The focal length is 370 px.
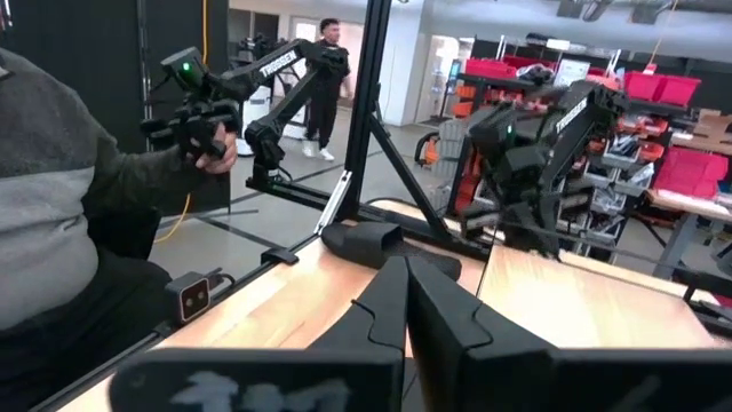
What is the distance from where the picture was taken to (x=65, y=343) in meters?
0.62

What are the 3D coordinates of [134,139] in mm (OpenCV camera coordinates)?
(-1248, -363, 1940)

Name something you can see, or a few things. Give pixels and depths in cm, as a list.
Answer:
- person [57,229]: 58.8 cm

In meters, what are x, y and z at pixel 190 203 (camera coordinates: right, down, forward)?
(-1.111, -0.026, 2.282)

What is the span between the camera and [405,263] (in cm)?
9.6

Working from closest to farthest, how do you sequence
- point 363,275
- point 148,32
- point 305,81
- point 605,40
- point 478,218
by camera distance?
point 478,218
point 363,275
point 305,81
point 148,32
point 605,40

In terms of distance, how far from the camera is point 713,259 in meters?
2.10

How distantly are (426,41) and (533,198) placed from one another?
4504 millimetres

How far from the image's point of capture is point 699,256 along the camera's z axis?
6.958ft

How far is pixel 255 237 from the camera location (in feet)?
7.17

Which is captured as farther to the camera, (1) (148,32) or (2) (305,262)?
(1) (148,32)

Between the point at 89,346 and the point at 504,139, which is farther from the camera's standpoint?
the point at 89,346

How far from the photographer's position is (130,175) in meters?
0.69

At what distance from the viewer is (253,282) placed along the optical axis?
535 millimetres

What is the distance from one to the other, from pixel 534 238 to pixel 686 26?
435.4cm

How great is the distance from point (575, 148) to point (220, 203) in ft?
7.39

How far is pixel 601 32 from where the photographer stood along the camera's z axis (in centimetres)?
369.0

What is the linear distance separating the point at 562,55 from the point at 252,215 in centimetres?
289.7
